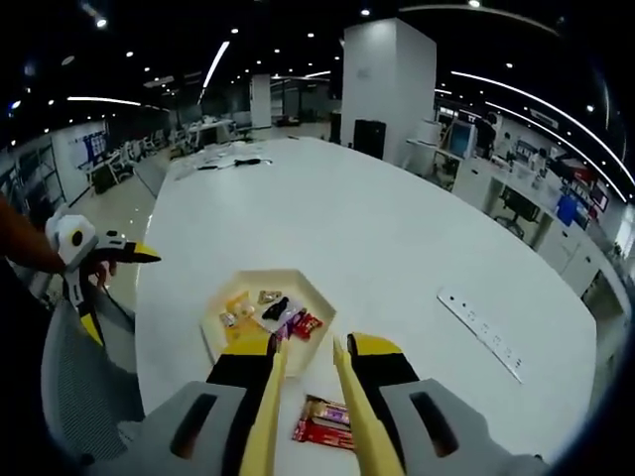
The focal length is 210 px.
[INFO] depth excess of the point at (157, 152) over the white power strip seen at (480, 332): 4.25 metres
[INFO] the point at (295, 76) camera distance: 4.79 metres
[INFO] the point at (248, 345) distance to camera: 0.08 metres
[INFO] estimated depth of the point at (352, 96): 2.51 metres
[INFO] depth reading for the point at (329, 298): 0.37 metres
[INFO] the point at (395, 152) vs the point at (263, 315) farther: the point at (395, 152)
